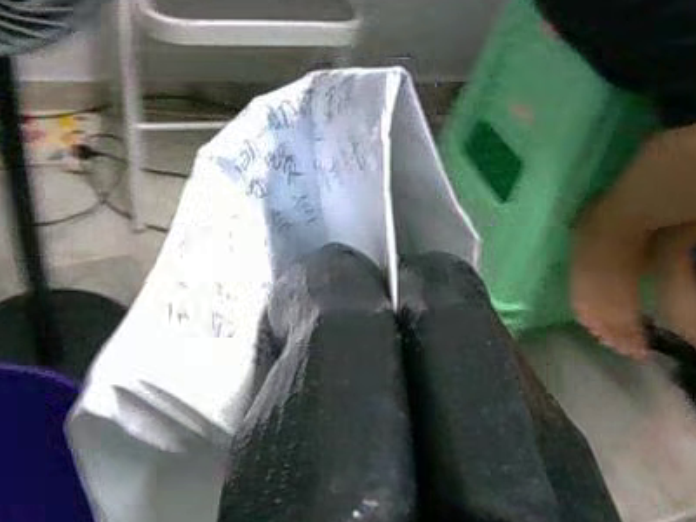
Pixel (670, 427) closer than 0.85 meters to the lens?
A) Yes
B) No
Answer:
B
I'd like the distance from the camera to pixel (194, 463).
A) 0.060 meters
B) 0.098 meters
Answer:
B
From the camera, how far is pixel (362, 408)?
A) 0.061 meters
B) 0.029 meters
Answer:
A
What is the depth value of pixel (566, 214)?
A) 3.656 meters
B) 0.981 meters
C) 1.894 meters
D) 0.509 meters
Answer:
B
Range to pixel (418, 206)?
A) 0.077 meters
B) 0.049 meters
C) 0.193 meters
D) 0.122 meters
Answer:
D
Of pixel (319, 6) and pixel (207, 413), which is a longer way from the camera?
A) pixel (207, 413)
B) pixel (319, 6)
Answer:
B
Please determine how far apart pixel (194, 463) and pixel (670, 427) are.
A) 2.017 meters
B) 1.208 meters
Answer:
B
